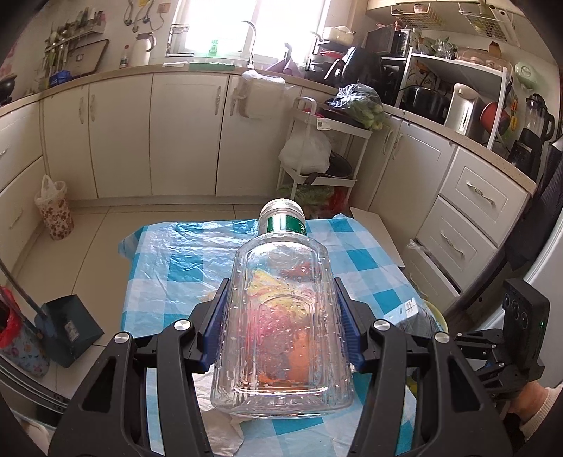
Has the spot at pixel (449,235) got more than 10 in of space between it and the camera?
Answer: yes
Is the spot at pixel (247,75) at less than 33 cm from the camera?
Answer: no
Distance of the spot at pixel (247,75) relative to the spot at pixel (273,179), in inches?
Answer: 23.5 in
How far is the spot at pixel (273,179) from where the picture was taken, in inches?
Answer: 47.2 in
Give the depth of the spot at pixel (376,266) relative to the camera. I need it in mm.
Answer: 408 mm
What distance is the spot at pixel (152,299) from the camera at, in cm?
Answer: 25.1 cm
